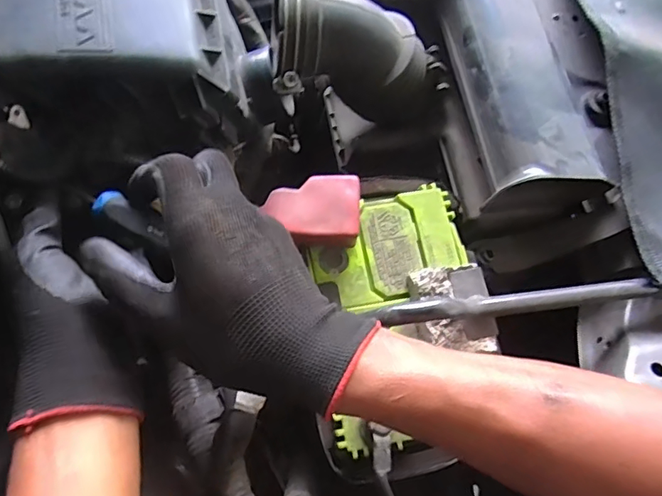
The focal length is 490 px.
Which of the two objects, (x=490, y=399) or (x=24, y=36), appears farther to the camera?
(x=24, y=36)

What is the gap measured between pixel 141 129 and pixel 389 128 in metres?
0.216

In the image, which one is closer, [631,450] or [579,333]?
[631,450]

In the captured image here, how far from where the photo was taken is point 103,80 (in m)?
0.307

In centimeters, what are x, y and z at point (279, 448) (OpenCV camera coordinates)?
(-4.3, 16.6, 40.0)

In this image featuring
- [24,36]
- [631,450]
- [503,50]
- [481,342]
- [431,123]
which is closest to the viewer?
[631,450]

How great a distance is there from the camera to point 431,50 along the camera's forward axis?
1.453 ft

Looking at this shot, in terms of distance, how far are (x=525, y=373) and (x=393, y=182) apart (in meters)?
0.193

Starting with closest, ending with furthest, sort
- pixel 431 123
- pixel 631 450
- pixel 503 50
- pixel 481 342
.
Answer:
pixel 631 450, pixel 481 342, pixel 503 50, pixel 431 123

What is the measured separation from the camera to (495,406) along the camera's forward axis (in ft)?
0.816

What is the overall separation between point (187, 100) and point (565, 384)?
28.4 cm

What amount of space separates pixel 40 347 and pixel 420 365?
20.3cm

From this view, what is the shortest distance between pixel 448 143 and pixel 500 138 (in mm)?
62

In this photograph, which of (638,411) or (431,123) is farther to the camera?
(431,123)

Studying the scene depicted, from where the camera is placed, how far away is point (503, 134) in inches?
15.05

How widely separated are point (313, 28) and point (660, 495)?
1.129 feet

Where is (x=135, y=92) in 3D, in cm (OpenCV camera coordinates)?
(-13.2, -10.4, 31.9)

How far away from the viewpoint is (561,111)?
0.393m

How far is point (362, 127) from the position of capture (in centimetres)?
47.4

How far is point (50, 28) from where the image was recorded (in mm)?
286

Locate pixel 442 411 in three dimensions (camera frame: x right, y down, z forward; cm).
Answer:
(5.5, 8.2, 24.8)

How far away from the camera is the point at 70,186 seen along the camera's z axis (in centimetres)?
32.8

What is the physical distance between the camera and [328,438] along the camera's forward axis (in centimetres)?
34.8
